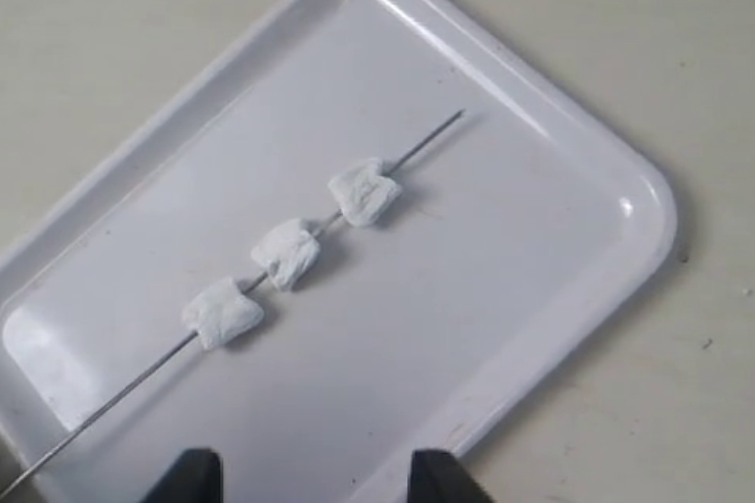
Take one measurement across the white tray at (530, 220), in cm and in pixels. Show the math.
Physical size ≈ 19.4 cm
Edges: (145, 126), (460, 453)
Size in pixels = √((460 - 145)² + (453 - 126)²) = 454 px
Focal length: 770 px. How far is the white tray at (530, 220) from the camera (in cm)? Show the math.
Distance from the camera = focal length × physical size / size in pixels = 770 × 19.4 / 454 = 32.9 cm
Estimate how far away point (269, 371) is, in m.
0.314
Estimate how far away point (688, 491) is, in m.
0.277
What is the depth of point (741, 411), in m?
0.280
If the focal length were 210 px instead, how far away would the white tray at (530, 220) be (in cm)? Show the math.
Distance from the camera = focal length × physical size / size in pixels = 210 × 19.4 / 454 = 9.0 cm
